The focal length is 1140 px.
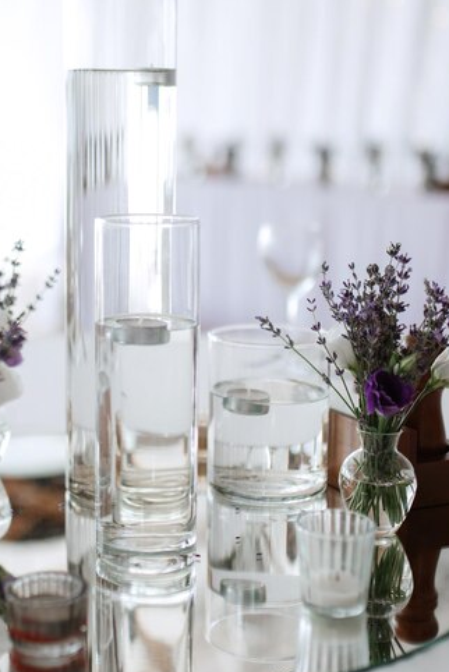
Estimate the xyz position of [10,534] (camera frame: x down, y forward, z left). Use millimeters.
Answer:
(172, 991, 186)

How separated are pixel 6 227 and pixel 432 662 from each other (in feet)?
19.0

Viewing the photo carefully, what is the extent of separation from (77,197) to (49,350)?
2.52ft

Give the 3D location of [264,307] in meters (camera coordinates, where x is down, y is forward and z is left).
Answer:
(-0.12, 4.73, -0.16)

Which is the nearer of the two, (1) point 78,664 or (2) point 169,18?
(1) point 78,664

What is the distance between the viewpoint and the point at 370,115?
574cm

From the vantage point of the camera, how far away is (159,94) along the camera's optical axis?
3.32 ft

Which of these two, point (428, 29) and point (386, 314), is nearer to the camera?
point (386, 314)

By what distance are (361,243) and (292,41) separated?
1.91 meters

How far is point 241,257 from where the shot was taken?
472 centimetres

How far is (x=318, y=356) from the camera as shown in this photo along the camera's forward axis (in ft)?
3.51

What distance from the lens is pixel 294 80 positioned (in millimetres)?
5928

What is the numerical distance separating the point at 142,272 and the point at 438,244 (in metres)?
3.48

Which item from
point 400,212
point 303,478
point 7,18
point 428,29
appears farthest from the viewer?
point 7,18

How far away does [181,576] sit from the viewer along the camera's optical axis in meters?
0.89

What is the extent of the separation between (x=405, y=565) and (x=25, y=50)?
20.2ft

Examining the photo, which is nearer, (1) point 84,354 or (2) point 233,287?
(1) point 84,354

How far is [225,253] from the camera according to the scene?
4.76 m

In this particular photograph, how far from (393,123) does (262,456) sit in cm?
482

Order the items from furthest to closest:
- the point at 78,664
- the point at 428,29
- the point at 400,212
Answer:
the point at 428,29 → the point at 400,212 → the point at 78,664

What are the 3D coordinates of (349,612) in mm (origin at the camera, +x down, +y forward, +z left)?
(198, 819, -89)

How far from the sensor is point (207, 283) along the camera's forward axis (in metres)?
4.90

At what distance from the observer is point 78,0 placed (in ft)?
3.27
